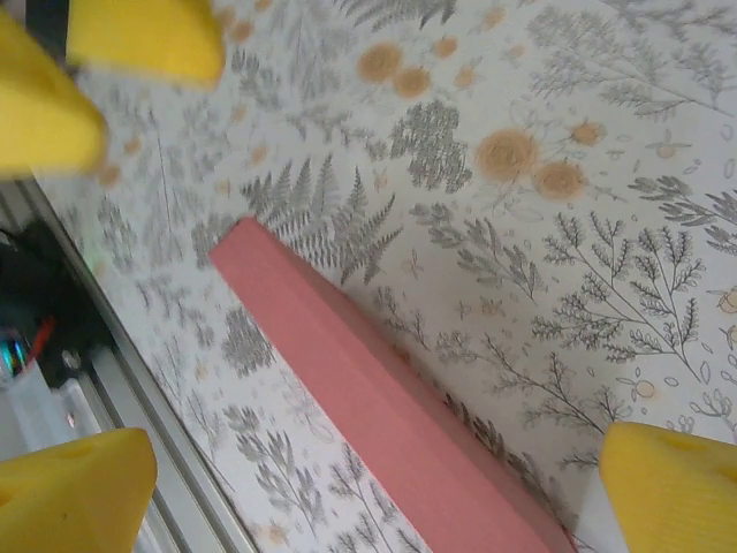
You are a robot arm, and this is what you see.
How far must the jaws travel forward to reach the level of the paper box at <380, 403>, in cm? 6.1 cm.
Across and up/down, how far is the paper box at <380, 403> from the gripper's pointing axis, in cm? Right: 0.3 cm, down: 4.1 cm.
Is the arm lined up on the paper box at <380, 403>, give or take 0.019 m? No.
